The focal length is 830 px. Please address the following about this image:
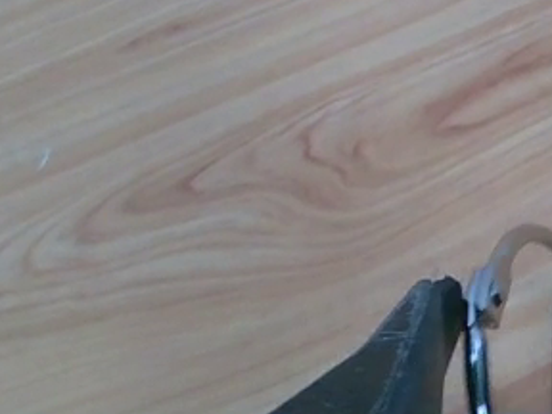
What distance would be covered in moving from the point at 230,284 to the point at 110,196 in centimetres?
5.7

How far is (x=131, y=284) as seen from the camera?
0.894ft

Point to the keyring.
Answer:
(535, 242)

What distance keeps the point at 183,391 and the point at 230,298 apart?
2.9cm

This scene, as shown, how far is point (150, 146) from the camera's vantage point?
295mm

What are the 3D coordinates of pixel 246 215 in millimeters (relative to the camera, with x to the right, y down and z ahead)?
(-8, 3, 268)

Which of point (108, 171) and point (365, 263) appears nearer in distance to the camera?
point (365, 263)

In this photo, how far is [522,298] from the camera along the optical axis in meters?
0.219

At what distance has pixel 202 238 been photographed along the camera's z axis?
0.270 meters

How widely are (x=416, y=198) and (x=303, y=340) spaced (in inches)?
2.07

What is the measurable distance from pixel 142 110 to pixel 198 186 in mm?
41

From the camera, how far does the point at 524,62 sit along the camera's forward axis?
0.253 meters

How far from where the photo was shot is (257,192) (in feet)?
0.886

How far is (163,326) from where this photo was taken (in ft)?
0.856

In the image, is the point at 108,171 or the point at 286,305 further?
the point at 108,171

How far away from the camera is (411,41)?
10.79 inches

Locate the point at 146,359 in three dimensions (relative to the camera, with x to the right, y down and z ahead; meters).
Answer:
(-0.035, 0.044, 0.258)
